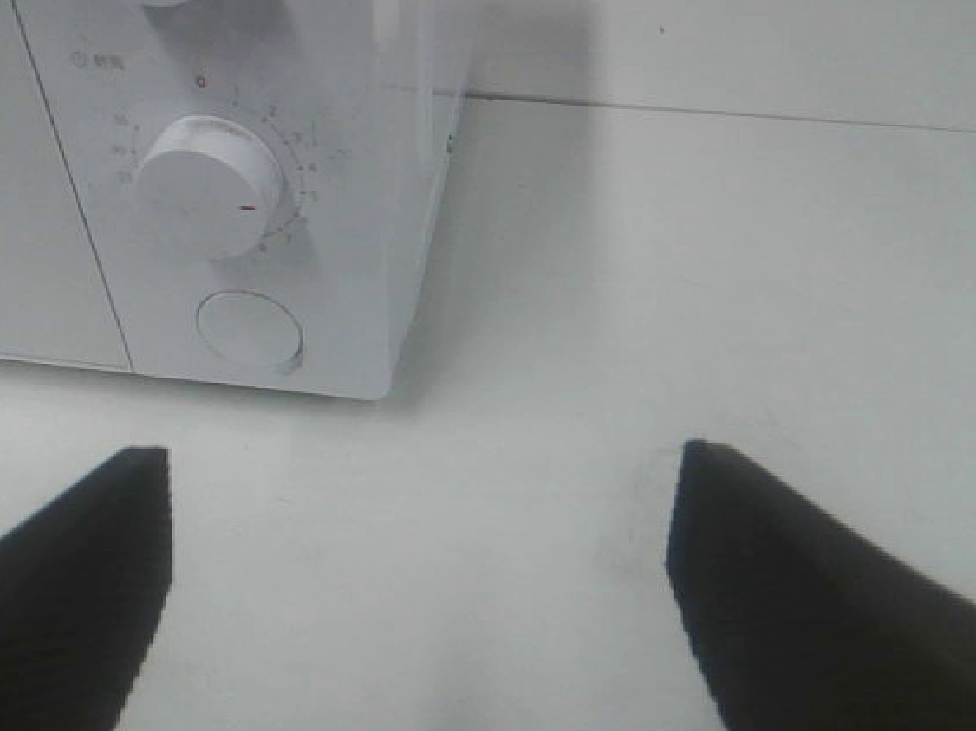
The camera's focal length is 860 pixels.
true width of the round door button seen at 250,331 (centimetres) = 3.5
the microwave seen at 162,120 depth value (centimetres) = 23.6
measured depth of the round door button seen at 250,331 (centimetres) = 28.7
